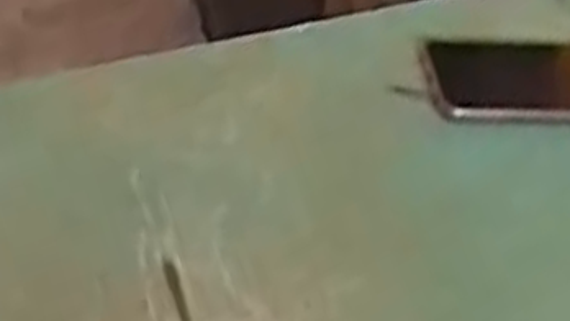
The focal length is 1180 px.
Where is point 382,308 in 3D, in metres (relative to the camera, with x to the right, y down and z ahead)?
(0.050, 0.077, 0.609)

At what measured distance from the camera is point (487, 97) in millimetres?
737

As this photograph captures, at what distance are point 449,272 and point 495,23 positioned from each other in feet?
0.751

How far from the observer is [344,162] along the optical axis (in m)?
0.682

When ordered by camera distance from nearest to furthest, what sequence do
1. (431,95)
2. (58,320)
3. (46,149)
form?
(58,320), (46,149), (431,95)

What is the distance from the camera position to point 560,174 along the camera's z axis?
2.298 feet

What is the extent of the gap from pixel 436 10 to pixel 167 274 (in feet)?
0.999

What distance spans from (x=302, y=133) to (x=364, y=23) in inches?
4.83

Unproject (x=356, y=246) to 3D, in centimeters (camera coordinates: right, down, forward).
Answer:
(3.9, 4.7, 63.7)

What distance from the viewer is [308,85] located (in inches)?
28.74

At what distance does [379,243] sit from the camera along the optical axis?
642 millimetres

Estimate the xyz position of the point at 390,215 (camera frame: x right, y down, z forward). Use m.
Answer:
(0.059, 0.031, 0.658)

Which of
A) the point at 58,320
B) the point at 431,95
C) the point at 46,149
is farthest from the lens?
the point at 431,95

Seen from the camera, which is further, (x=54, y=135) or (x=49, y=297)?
(x=54, y=135)

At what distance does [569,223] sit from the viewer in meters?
0.671

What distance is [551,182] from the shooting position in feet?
2.277

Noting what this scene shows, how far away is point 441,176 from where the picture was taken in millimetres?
686

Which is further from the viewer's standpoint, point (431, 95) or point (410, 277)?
point (431, 95)

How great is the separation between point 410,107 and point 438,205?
0.270ft

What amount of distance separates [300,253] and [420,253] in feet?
0.222

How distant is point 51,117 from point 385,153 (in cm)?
19.5

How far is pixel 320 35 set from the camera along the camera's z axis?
0.773 meters

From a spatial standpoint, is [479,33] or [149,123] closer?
[149,123]
